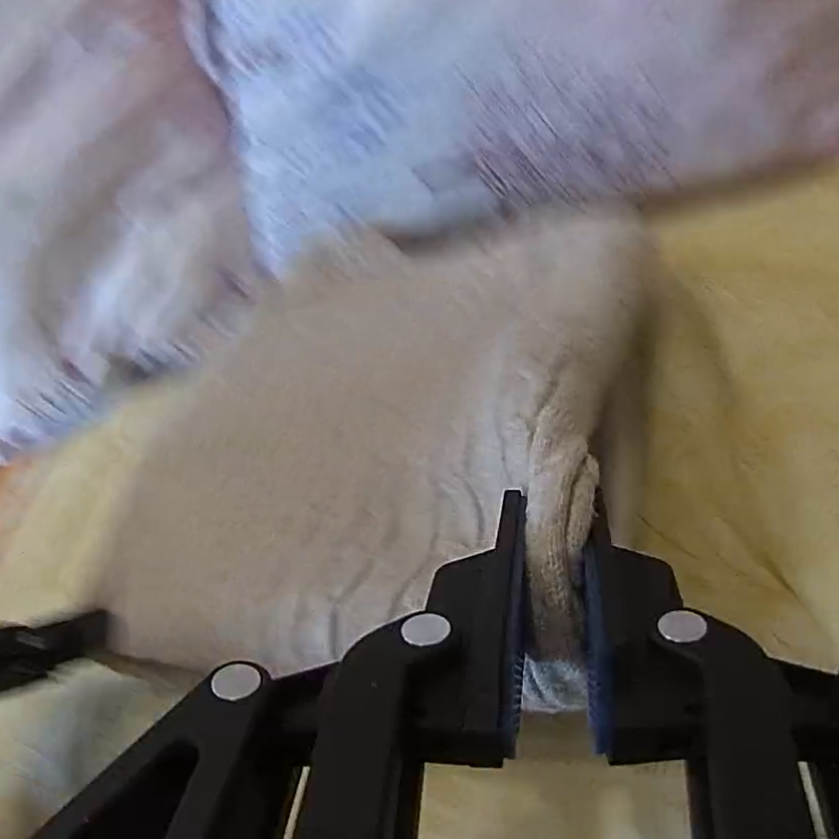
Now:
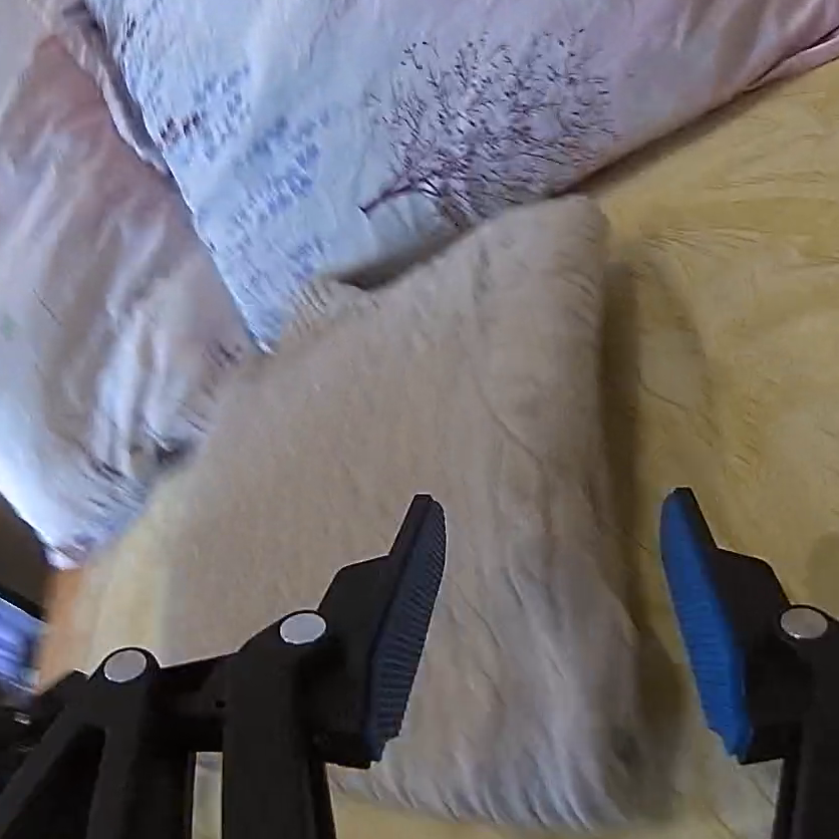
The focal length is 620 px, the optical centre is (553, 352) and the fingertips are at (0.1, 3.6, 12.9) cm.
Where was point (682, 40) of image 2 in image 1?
[754, 110]
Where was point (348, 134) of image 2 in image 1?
[435, 111]
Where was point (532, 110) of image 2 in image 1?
[610, 137]
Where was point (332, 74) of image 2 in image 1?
[437, 52]
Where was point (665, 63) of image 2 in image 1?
[734, 126]
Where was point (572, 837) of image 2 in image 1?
[543, 779]
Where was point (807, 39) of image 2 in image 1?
out of view
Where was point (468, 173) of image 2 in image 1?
[536, 177]
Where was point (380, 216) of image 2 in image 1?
[444, 195]
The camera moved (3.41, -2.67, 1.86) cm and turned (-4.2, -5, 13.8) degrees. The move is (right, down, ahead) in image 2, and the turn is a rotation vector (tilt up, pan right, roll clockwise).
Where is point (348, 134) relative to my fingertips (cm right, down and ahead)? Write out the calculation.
In image 1: (435, 111)
Lens distortion: noticeable, but triangulation still works here
With the camera's turn undone = (435, 111) rotated by (4.2, 5, -13.8) degrees = (427, 92)
Shift in x = 427 − 348 = 79 px
Pixels from centre = 427 − 553 = -126 px
Depth = (focal length × move right − pixels from centre × move ahead) / shift = (620 × 3.41 − (-126) × 1.86) / 79 = (2114.2 − (-234.36)) / 79 = 2348.56 / 79 = 29.7 cm
Right of the camera ≈ -10.6 cm
Down from the camera ≈ -11.3 cm
From the fingertips = (right, down, depth) − fingertips = (-10.6, -11.3, 29.7) − (0.1, 3.6, 12.9) = (-10.7, -14.9, 16.8) cm
Between the fingers? no
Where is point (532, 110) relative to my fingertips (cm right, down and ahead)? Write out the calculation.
In image 1: (610, 137)
Lens distortion: small
With the camera's turn undone = (610, 137) rotated by (4.2, 5, -13.8) degrees = (606, 69)
Shift in x = 606 − 532 = 74 px
Pixels from centre = 606 − 553 = 53 px
Depth = (focal length × move right − pixels from centre × move ahead) / shift = (620 × 3.41 − 53 × 1.86) / 74 = (2114.2 − 98.58) / 74 = 2015.62 / 74 = 27.2 cm
Right of the camera ≈ -1.0 cm
Down from the camera ≈ -11.2 cm
From the fingertips = (right, down, depth) − fingertips = (-1.0, -11.2, 27.2) − (0.1, 3.6, 12.9) = (-1.1, -14.8, 14.3) cm
Between the fingers? no
